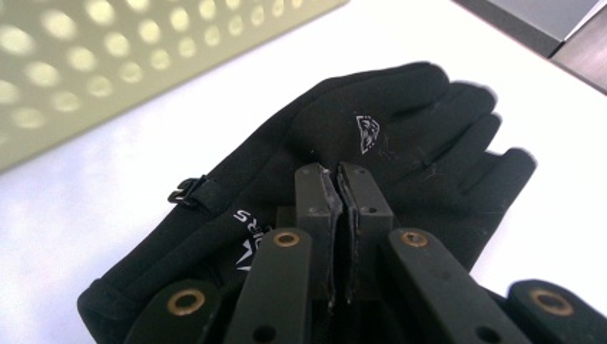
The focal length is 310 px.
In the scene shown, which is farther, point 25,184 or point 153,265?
point 25,184

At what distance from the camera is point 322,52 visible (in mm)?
194

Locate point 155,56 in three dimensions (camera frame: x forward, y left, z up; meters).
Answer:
(0.147, 0.070, 0.055)

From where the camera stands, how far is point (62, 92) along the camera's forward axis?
0.13 m

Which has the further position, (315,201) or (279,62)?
(279,62)

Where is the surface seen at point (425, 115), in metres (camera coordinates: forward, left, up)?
(0.155, -0.062, 0.028)

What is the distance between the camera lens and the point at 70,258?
12.3 cm

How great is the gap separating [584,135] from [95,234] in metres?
0.26

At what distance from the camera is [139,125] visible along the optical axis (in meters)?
0.16

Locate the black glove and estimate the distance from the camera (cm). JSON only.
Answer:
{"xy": [401, 151], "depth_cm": 13.9}

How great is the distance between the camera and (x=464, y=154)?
0.14 metres

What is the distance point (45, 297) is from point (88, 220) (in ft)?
0.10

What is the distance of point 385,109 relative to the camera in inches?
5.89

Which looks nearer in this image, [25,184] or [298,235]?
[298,235]

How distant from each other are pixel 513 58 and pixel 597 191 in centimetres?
9.9

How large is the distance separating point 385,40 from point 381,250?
0.17 m

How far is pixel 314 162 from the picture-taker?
0.393ft

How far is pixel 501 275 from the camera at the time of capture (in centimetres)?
11.6
